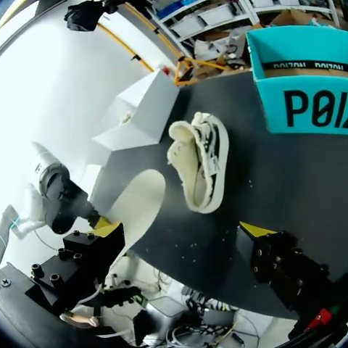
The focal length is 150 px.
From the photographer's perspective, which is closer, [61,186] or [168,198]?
[61,186]

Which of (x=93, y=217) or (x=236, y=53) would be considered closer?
(x=93, y=217)

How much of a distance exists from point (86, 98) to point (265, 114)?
1.715 metres

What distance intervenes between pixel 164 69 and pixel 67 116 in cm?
160.2

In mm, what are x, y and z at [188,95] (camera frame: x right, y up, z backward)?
(57, 316, -558)

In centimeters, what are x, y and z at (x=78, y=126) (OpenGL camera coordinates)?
(-100.4, 48.5, -131.4)

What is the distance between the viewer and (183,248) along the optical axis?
0.331m

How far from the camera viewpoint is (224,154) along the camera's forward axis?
0.345 meters

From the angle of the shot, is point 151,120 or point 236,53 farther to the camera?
point 236,53

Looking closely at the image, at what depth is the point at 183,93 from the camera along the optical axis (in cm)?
58.6

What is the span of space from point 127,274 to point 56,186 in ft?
5.255

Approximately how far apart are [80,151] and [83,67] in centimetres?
99.0

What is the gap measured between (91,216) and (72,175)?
139.6 centimetres

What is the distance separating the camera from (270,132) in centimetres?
29.6

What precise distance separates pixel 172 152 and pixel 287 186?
0.831 ft

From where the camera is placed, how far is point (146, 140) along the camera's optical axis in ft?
1.816

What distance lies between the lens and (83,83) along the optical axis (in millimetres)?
1258

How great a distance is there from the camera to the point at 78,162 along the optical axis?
53.35 inches

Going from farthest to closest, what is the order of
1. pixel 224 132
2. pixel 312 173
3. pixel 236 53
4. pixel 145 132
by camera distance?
pixel 236 53 > pixel 145 132 > pixel 224 132 > pixel 312 173

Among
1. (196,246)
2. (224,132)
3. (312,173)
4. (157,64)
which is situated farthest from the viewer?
(157,64)

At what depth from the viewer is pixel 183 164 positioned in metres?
0.344

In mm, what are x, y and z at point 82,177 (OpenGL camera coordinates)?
(-938, -36, -1382)

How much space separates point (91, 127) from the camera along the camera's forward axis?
56.10 inches
